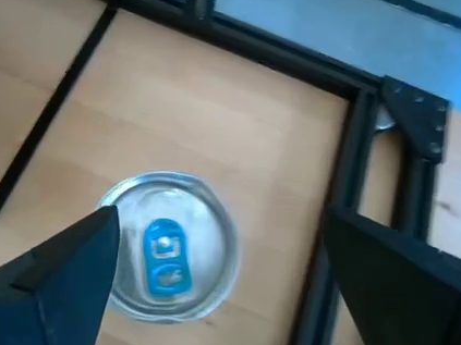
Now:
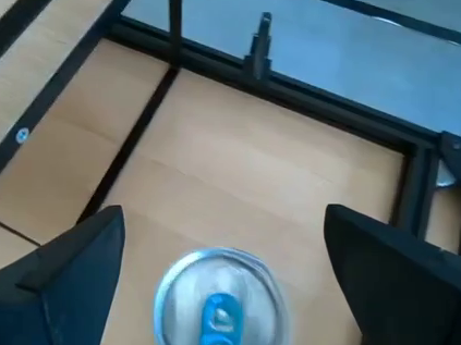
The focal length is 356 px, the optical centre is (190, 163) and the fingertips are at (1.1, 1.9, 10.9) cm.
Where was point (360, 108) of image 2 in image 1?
[305, 51]
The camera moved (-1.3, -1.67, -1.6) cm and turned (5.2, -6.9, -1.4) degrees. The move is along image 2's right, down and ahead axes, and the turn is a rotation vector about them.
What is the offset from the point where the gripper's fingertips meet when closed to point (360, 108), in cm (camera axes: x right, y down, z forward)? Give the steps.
Match in image 1: (305, 51)
Lens distortion: small
With the camera's turn undone = (305, 51) rotated by (-5.2, 6.9, 1.4) degrees = (353, 85)
Disparity in y = 85 − 108 = -23 px
Pixels from centre = 85 − 163 = -78 px
Depth = (focal length × move down − pixels from centre × move ahead) ÷ disparity = (356 × (-1.67) − (-78) × (-1.6)) ÷ (-23) = (-594.52 − 124.8) ÷ (-23) = -719.32 ÷ (-23) = 31.3 cm
Right of the camera ≈ 15.1 cm
Down from the camera ≈ -4.9 cm
From the fingertips = (right, down, depth) − fingertips = (15.1, -4.9, 31.3) − (1.1, 1.9, 10.9) = (14.0, -6.8, 20.4) cm
Between the fingers? no
